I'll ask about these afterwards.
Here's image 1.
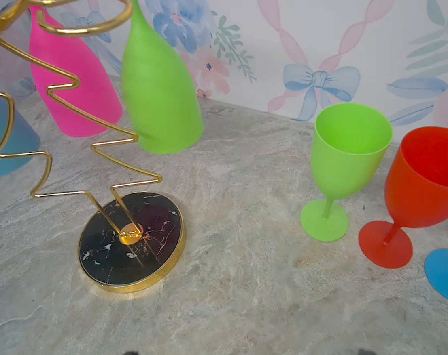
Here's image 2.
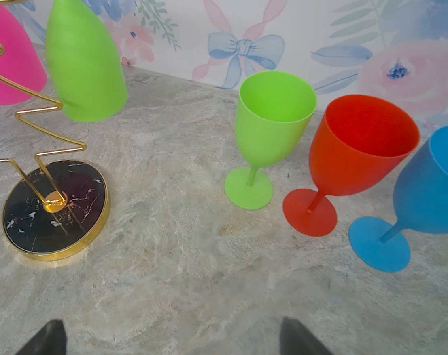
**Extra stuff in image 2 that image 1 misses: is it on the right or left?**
Right

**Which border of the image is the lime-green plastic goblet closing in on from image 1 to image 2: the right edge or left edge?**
Left edge

